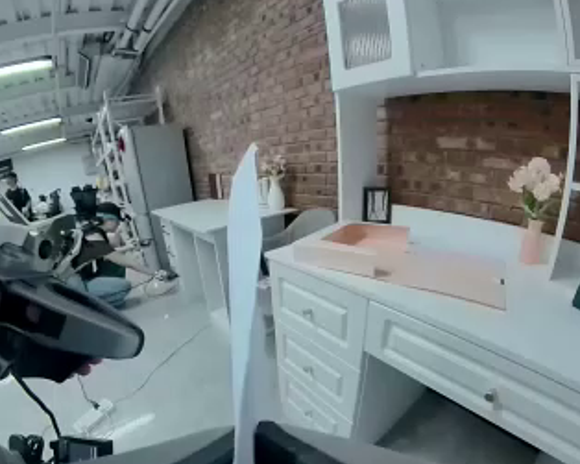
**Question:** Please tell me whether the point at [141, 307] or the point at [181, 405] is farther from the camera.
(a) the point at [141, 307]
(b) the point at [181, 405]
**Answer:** (a) the point at [141, 307]

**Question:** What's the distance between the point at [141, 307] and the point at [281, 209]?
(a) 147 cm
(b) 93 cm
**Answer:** (a) 147 cm

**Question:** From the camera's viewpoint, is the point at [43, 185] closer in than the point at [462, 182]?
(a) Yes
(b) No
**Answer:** (b) No

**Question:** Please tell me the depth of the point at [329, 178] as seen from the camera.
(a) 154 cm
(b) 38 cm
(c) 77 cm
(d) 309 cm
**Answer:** (a) 154 cm

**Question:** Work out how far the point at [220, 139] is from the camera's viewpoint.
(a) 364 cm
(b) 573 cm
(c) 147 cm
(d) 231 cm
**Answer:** (d) 231 cm

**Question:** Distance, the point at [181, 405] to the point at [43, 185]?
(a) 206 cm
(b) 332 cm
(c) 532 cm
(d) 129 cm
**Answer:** (c) 532 cm

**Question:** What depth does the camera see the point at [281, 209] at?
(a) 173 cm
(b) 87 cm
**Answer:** (a) 173 cm

